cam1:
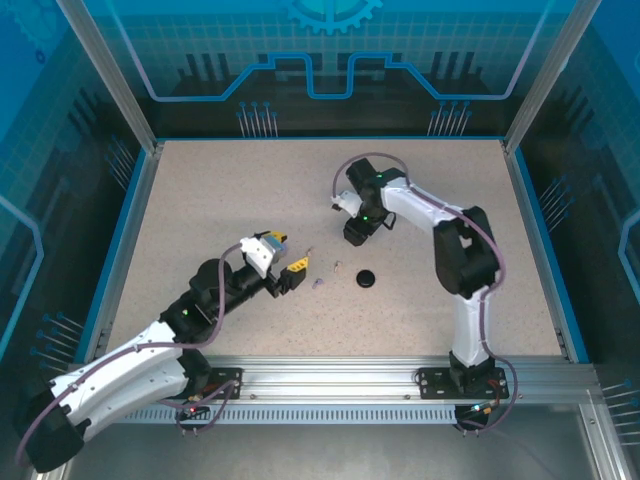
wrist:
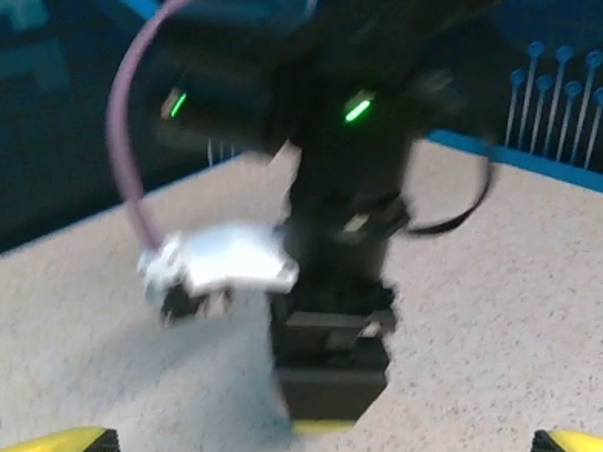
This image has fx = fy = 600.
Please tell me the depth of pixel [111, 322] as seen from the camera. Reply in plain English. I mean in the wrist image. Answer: It's roughly 0.512 m from the lens.
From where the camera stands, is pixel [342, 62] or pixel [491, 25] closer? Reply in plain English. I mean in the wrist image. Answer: The nearer one is pixel [342, 62].
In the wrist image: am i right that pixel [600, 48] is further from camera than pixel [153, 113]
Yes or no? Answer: Yes
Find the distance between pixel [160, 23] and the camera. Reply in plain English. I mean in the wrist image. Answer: Somewhere near 0.275 m.
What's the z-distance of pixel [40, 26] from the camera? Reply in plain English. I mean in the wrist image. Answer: It's about 0.597 m away.
